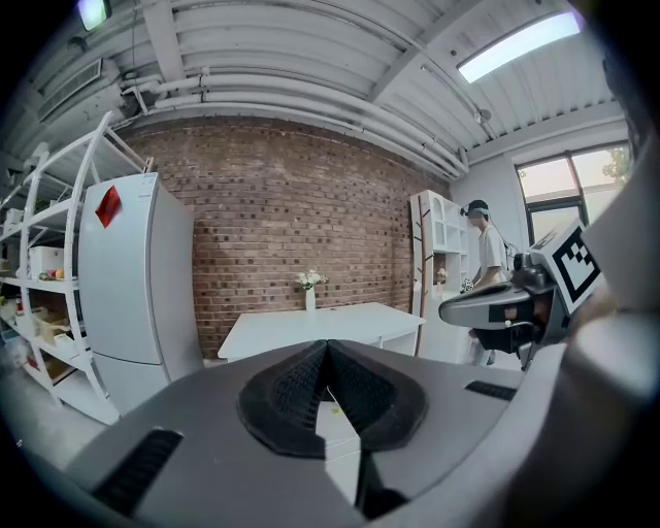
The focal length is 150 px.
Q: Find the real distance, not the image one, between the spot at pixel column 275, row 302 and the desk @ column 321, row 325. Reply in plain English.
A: I get 18.1 inches.
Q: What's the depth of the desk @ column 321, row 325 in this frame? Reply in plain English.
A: I'd estimate 37.7 inches.
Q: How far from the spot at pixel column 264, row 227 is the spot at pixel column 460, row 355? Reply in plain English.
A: I'd say 86.2 inches.
